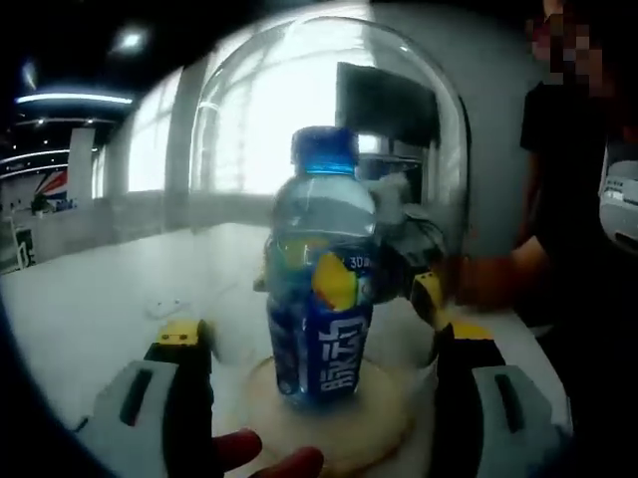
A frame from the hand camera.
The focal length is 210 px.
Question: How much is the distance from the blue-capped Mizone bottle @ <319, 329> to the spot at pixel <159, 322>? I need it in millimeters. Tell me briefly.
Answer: Best guess: 291 millimetres.

